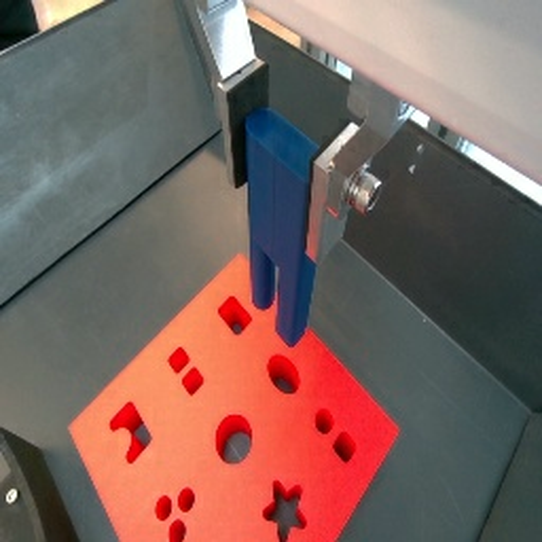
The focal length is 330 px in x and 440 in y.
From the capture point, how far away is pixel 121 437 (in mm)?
316

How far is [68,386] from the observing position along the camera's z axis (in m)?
0.39

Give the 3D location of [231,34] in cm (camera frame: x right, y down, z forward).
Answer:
(-1.2, -6.7, 12.3)

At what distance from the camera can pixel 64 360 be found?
0.41 m

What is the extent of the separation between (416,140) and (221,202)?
291 mm

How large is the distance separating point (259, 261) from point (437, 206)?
0.25 m

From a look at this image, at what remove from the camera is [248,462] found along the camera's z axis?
0.30 metres

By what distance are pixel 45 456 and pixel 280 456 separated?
0.26 m

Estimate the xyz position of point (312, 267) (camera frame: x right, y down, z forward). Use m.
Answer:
(0.023, -0.001, 0.158)

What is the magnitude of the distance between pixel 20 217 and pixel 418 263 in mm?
521

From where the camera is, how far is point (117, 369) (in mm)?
400

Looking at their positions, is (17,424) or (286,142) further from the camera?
(17,424)

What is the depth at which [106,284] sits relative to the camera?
456mm

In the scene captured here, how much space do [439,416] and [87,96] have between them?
566 mm

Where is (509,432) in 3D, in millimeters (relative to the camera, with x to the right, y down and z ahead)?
(265, 132, 356)

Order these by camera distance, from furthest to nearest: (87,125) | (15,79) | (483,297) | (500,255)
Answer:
(87,125), (15,79), (483,297), (500,255)

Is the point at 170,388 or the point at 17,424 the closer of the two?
the point at 170,388

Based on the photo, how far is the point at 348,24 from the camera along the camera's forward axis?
0.07 meters

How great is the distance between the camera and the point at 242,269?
0.40m

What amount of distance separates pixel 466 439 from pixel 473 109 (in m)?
0.38

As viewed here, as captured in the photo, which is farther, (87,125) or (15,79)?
(87,125)

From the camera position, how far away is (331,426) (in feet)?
1.07

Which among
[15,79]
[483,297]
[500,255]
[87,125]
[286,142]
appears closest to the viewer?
[286,142]
